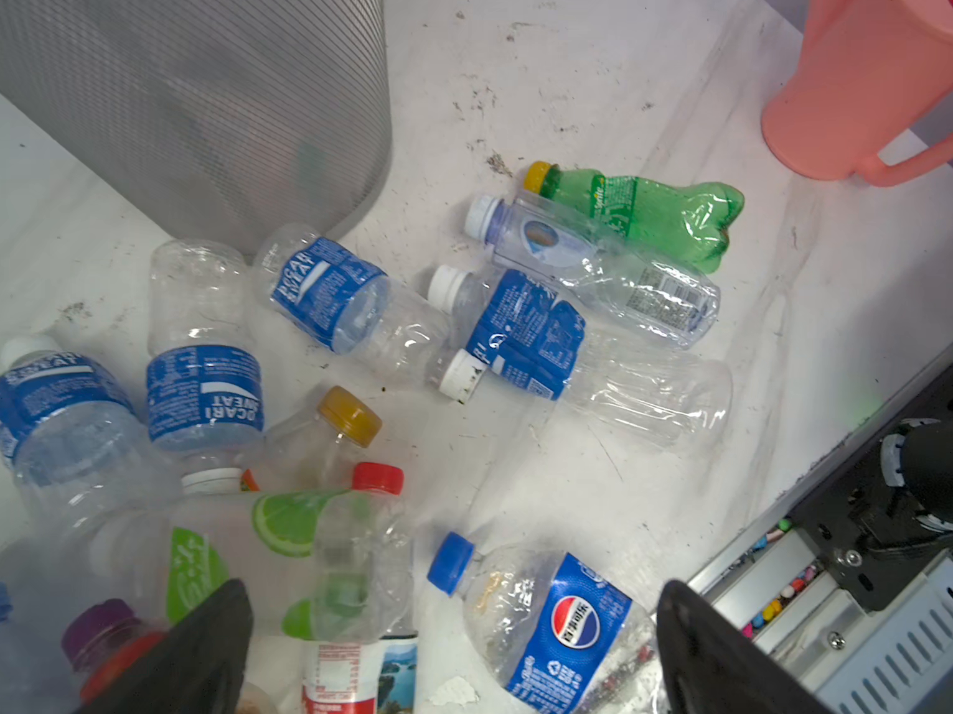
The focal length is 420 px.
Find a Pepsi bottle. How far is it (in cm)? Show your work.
Pixel: (561, 635)
Edges: (515, 696), (603, 579)
Apparent size = sqrt((603 - 515)^2 + (696 - 579)^2) = 146 px
Actual size: about 8.0 cm
Depth = focal length * actual size / apparent size = 420 * 8.0 / 146 = 23.0 cm
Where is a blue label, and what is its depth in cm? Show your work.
Pixel: (586, 607)
Edges: (530, 704), (601, 577)
Apparent size = sqrt((601 - 530)^2 + (704 - 577)^2) = 145 px
Actual size: about 7.9 cm
Depth = focal length * actual size / apparent size = 420 * 7.9 / 145 = 22.9 cm
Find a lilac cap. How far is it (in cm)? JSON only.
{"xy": [113, 612], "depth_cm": 24.0}
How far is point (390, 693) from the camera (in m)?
0.22
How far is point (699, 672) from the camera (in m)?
0.08
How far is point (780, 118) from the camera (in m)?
0.37
